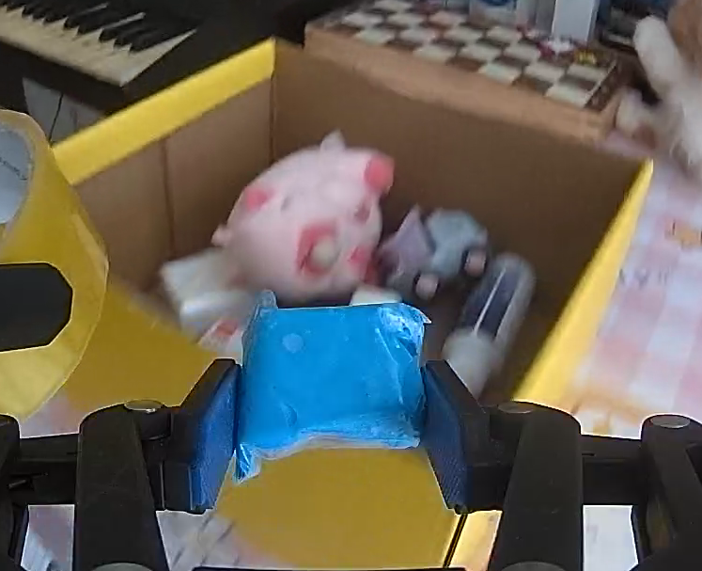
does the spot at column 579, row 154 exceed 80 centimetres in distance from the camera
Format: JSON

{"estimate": false}

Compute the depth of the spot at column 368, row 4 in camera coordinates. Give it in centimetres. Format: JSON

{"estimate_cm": 66.1}

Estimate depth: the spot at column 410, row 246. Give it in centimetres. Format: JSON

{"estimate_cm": 36.6}

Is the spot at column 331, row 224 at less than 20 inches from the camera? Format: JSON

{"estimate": true}

